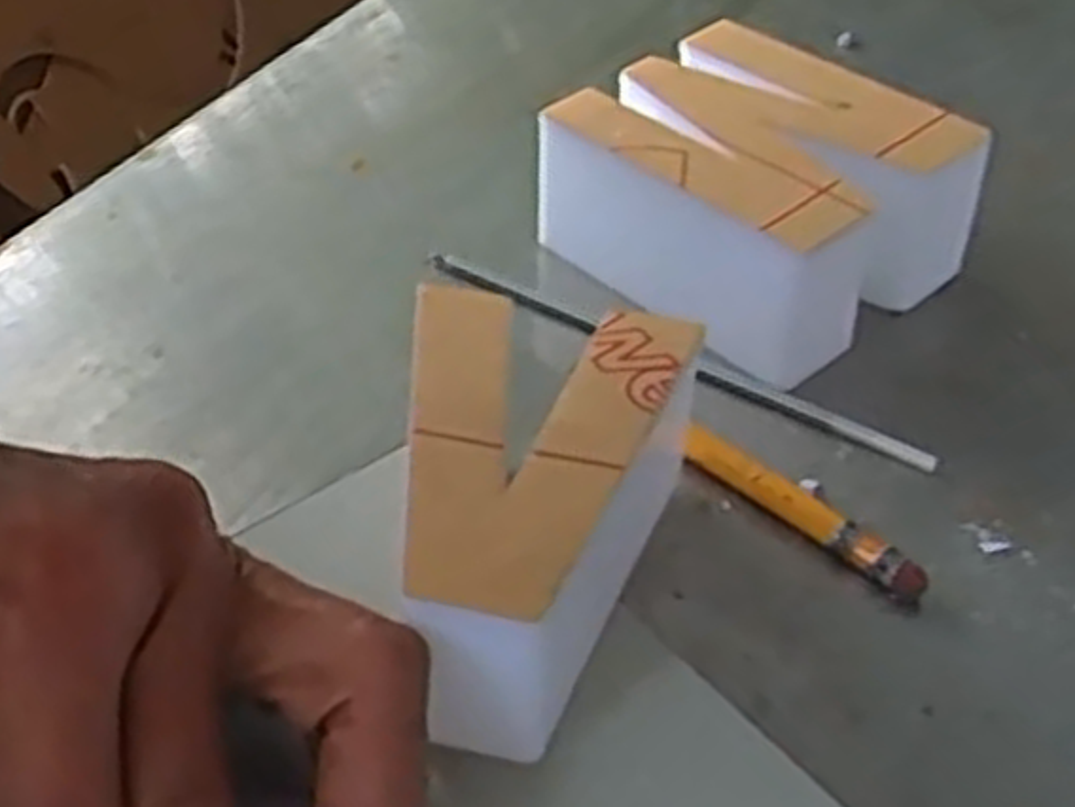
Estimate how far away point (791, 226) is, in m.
0.330
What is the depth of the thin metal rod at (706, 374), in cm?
33.9
